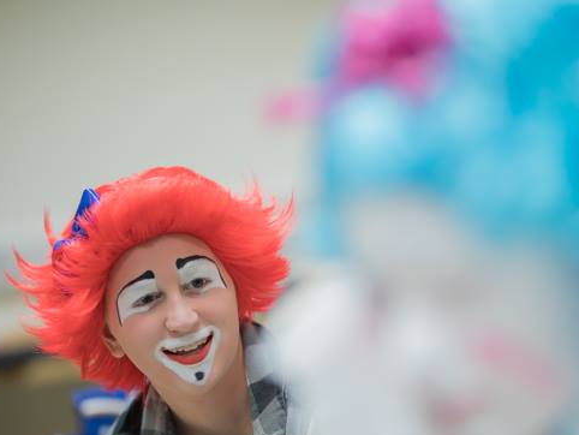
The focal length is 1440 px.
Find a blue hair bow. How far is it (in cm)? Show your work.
Location: (78, 214)
Edge pixels: (55, 250), (94, 190)
Span in pixels = sqrt((94 - 55)^2 + (250 - 190)^2) = 72 px
Physical span ≈ 8.9 cm
Distance = focal length * physical span / span in pixels = 1440 * 8.9 / 72 = 178.0 cm
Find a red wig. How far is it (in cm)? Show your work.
Location: (133, 227)
Edge pixels: (25, 328), (290, 203)
Span in pixels = sqrt((290 - 25)^2 + (328 - 203)^2) = 293 px
Physical span ≈ 37.2 cm
Distance = focal length * physical span / span in pixels = 1440 * 37.2 / 293 = 182.8 cm
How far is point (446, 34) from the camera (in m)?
1.235
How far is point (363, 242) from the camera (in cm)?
127.3
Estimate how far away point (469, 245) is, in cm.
122.6
